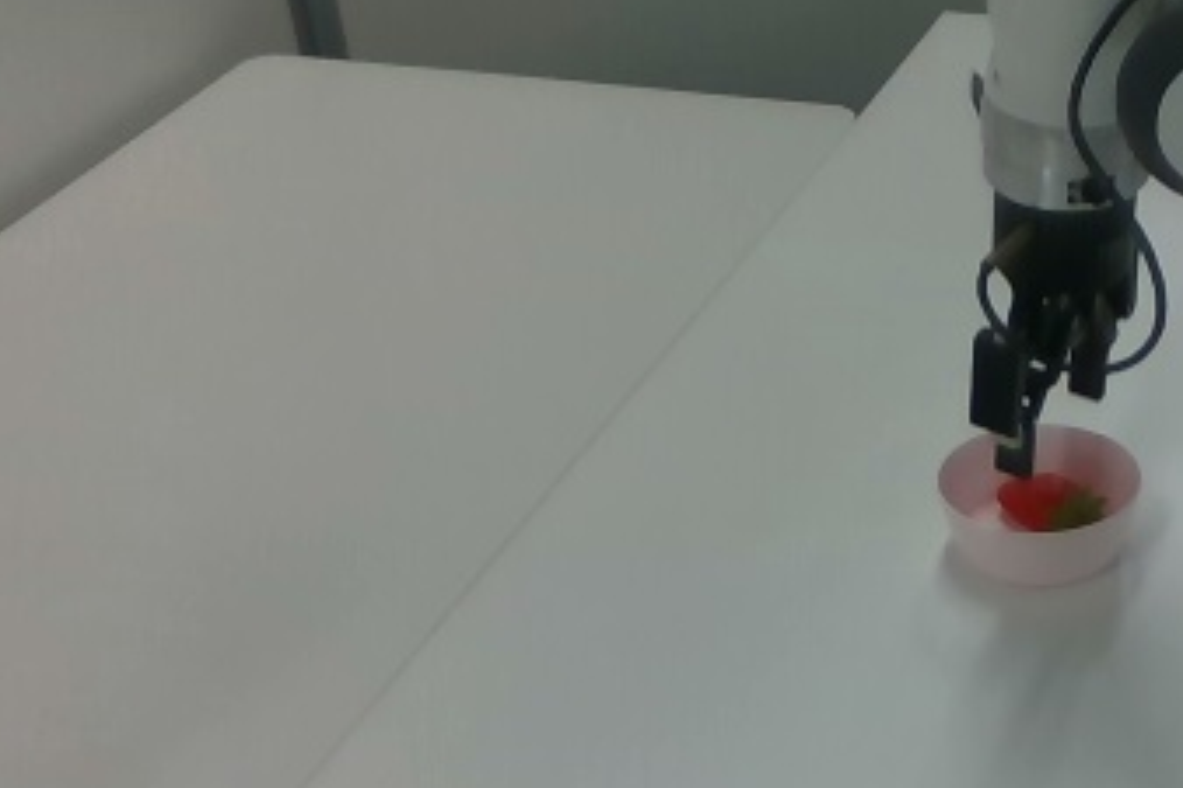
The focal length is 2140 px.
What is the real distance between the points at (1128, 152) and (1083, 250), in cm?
5.9
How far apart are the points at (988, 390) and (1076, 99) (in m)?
0.17
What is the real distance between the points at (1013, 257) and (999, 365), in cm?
5.6
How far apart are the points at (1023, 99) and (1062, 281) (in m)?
0.11
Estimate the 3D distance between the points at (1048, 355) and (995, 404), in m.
0.04
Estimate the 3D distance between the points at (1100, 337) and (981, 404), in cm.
10.5
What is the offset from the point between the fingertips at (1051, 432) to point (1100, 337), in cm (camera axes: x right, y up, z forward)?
2.6, 5.2, -1.5
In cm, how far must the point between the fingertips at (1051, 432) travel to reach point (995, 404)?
7.0
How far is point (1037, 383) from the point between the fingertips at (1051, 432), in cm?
7.5
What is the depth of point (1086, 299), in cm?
115.3
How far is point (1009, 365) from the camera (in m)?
1.11
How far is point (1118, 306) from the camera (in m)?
1.21
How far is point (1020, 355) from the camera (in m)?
1.10
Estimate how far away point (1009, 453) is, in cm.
116.9
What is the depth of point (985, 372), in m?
1.12
